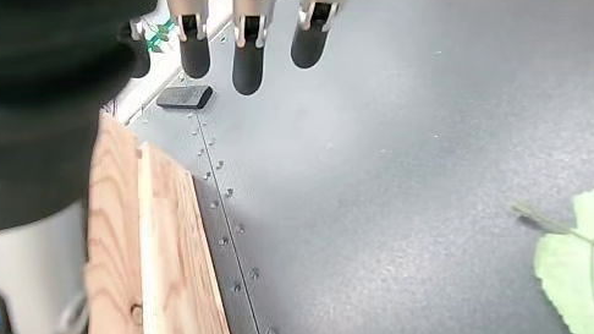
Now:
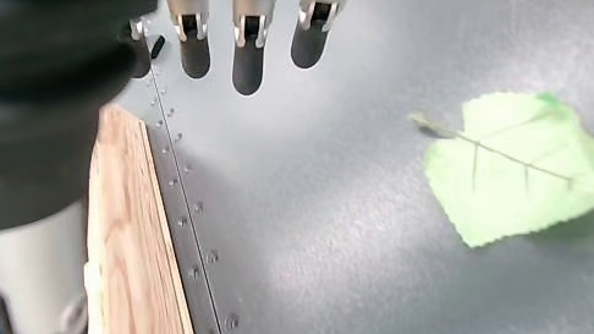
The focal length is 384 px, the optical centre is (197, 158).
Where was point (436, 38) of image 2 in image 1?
[531, 120]
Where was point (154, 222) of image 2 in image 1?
[206, 286]
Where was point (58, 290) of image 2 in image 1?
on the gripper
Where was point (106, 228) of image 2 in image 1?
[164, 294]
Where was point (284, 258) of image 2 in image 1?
out of view
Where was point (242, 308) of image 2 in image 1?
out of view
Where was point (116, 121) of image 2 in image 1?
[167, 172]
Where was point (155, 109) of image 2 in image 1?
[202, 160]
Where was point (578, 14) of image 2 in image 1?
out of view
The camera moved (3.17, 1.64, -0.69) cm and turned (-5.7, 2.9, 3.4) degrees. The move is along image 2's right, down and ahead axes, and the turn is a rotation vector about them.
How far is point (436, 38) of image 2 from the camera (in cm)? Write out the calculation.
In image 1: (531, 120)
Lens distortion: small
Without the rotation = (531, 120) rotated by (5.7, -2.9, -3.4) degrees = (500, 64)
Shift in x = 500 - 436 = 64 px
Pixels from centre = 500 - 197 = 303 px
Depth = (focal length * move right - pixels from centre * move ahead) / shift = (384 * 3.17 - 303 * (-0.69)) / 64 = (1217.28 - (-209.07)) / 64 = 1426.35 / 64 = 22.3 cm
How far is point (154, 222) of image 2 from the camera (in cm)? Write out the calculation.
In image 1: (206, 286)
Lens distortion: small
Without the rotation = (206, 286) rotated by (5.7, -2.9, -3.4) degrees = (193, 245)
Shift in x = 193 - 154 = 39 px
Pixels from centre = 193 - 197 = -4 px
Depth = (focal length * move right - pixels from centre * move ahead) / shift = (384 * 3.17 - (-4) * (-0.69)) / 39 = (1217.28 - 2.76) / 39 = 1214.52 / 39 = 31.1 cm
